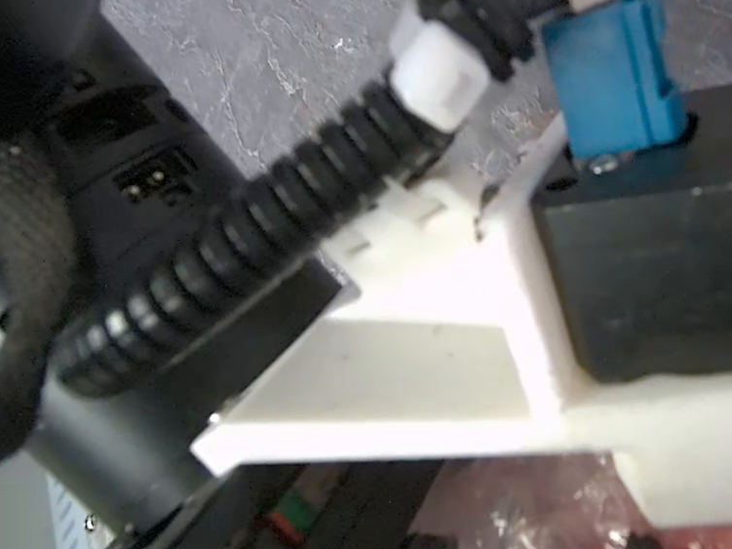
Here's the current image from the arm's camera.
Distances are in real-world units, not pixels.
Give an estimate of the distance between the spot at pixel <570, 157> and the spot at pixel <516, 442>.
around 1.3 in
Give an estimate of the distance between the spot at pixel <563, 323> and the spot at pixel <670, 512>.
around 1.1 in
Give an estimate of the distance between the spot at pixel <717, 282> and the spot at pixel <688, 511>.
around 1.2 in
In this picture, how far from the camera is the spot at pixel <688, 511>?
around 3.0 in
Quick one: depth of the spot at pixel <563, 323>?
around 3.0 in
